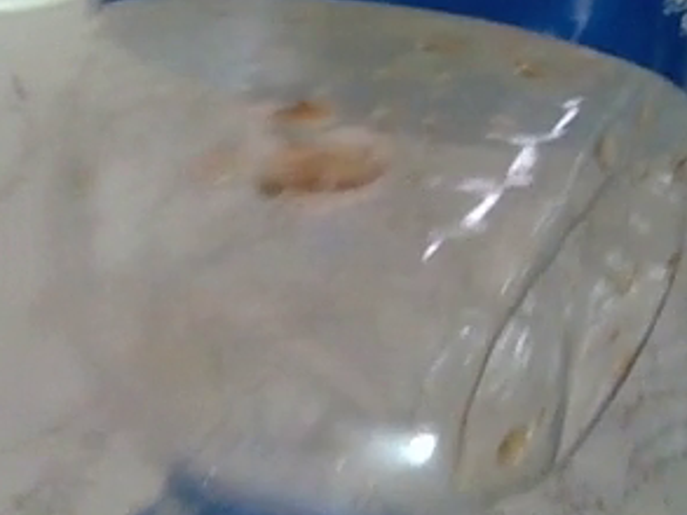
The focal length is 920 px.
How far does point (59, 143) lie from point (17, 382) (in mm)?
131

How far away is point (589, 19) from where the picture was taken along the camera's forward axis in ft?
0.259

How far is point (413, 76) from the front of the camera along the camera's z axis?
7.8 cm

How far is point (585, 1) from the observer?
0.079 meters

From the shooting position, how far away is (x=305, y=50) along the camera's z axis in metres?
0.079

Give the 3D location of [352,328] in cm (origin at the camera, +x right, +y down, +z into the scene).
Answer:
(0.1, 0.6, 8.2)

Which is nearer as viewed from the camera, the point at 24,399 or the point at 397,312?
the point at 397,312

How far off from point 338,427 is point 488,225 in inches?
0.86

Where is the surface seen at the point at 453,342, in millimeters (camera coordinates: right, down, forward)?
(9, 8, 82)

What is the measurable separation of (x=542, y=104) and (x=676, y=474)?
0.360 m

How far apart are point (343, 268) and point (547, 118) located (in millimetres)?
21

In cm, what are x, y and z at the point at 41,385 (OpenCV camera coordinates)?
(-11.3, 4.8, 33.1)

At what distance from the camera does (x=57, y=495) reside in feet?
1.007

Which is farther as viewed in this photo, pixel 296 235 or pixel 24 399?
pixel 24 399

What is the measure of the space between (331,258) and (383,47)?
0.059ft

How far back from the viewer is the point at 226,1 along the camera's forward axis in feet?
0.262

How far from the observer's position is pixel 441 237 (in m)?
0.081

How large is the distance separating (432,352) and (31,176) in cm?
34.8

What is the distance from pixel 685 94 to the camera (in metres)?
0.088

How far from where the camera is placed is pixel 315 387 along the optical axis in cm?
8.2
